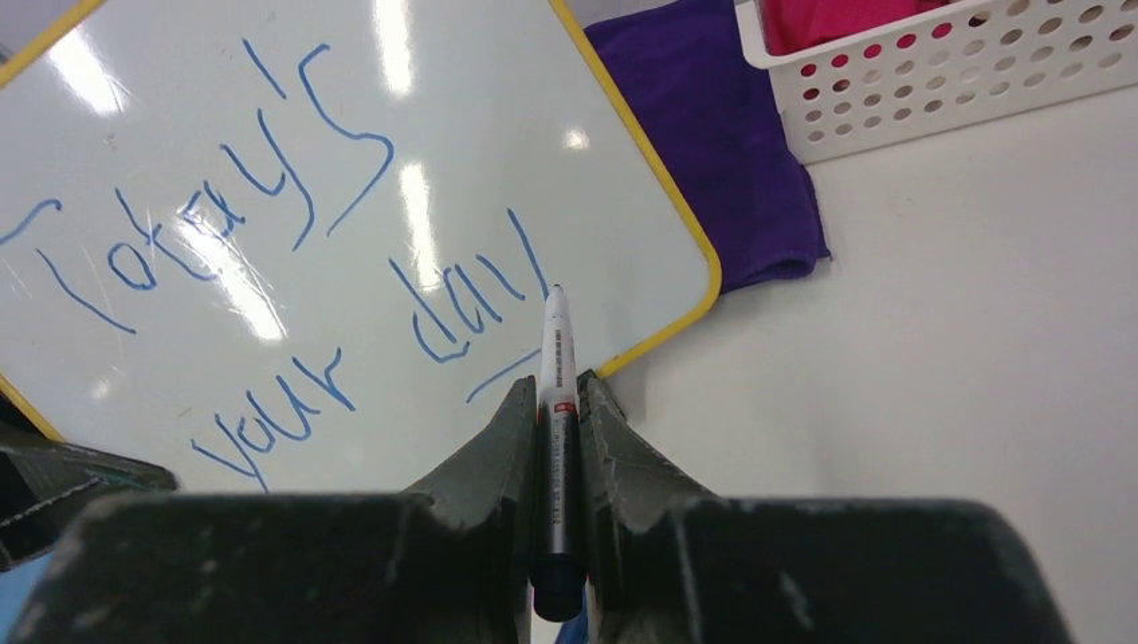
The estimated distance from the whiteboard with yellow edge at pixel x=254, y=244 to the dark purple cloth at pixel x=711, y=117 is 29 cm.
